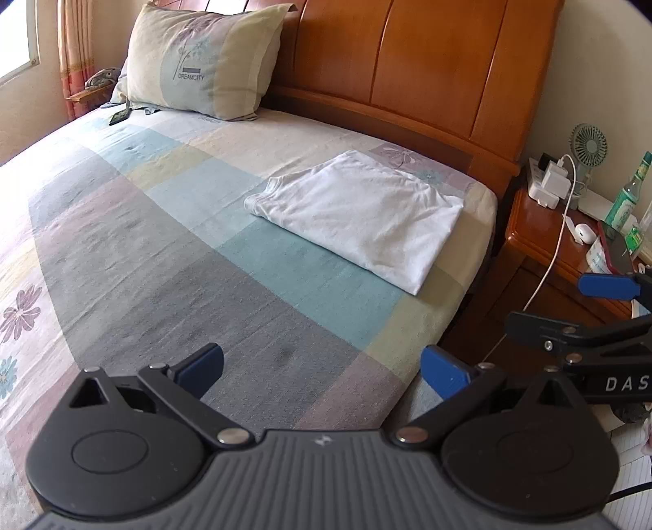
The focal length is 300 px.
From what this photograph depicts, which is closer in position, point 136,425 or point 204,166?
point 136,425

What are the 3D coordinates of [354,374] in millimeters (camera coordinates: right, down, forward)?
(33, 104, 302)

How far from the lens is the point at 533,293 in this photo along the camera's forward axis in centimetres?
48.4

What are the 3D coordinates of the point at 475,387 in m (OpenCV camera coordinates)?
(0.046, 0.034, 0.078)

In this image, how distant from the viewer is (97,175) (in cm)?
54.7

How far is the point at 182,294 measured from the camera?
0.351m

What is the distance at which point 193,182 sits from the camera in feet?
1.718

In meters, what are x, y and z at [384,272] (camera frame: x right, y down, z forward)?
(0.080, -0.002, 0.387)

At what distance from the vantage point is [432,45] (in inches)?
20.63

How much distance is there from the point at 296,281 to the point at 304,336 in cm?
7.9

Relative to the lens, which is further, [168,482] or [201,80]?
[201,80]

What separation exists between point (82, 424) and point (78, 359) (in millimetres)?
324

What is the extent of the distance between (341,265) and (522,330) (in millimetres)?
263

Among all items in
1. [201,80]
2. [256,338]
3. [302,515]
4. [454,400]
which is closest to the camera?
[302,515]

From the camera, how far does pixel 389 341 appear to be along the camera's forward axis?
0.329 metres

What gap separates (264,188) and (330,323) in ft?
0.944

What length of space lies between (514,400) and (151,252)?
0.452 meters

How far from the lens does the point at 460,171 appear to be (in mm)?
624

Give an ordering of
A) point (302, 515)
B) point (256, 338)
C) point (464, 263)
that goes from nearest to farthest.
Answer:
point (302, 515) < point (256, 338) < point (464, 263)

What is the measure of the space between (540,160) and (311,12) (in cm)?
73.9

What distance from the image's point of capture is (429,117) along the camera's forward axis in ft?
2.034

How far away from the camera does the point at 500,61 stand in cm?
46.4

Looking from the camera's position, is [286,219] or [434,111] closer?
[286,219]
